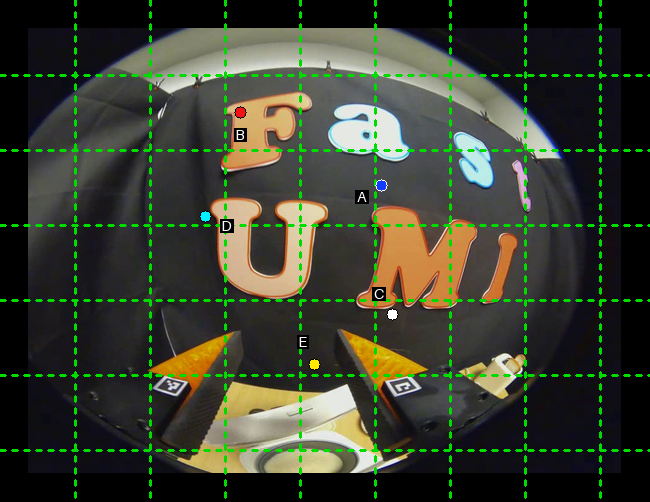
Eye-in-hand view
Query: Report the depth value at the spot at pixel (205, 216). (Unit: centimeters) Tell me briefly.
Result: Approximately 50.2 cm.
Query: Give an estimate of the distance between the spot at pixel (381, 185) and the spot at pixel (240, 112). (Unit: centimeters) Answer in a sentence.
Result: I get 49.8 cm.
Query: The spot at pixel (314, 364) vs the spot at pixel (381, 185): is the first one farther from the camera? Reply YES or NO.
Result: YES
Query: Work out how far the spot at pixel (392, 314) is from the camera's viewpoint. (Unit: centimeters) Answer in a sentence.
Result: Its depth is about 53.4 cm.
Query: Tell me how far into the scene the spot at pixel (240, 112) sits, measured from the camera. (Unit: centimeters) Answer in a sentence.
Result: That's 43.4 cm.
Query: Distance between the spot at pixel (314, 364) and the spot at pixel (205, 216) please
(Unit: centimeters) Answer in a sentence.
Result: My estimate is 65.7 cm.
